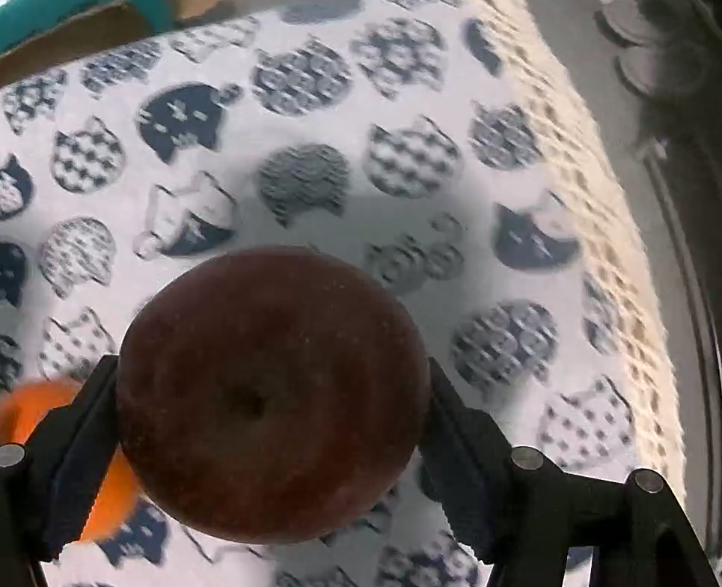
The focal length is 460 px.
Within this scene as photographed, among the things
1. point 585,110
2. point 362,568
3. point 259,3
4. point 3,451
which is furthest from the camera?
point 259,3

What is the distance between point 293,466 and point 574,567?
6.02 inches

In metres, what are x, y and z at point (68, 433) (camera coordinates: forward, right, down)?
(0.073, -0.054, 0.029)

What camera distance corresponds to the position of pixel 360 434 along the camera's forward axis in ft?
0.29

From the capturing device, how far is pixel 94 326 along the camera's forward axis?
18.2 centimetres

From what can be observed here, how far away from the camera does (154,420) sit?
0.278ft

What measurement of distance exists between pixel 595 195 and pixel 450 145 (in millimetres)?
68

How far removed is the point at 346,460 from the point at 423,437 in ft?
0.08

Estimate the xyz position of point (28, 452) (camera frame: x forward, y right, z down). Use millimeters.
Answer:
(64, -58, 31)

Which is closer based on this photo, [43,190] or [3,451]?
[3,451]

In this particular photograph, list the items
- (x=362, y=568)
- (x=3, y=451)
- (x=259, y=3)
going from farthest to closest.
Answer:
(x=259, y=3), (x=362, y=568), (x=3, y=451)

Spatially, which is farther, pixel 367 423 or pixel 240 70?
pixel 240 70

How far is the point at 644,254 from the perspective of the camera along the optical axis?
17.9 cm

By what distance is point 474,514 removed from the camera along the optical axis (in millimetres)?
77

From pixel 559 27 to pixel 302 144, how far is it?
0.75 metres

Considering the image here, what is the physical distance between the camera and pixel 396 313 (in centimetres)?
10.0

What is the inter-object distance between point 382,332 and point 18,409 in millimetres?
133

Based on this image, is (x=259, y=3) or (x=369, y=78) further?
(x=259, y=3)

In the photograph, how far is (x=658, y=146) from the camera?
0.58 metres

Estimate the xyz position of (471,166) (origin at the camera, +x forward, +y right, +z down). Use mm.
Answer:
(187, 48, -52)

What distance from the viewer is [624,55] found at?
25.19 inches

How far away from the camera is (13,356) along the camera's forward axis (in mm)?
175

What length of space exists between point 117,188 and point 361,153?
0.11 meters
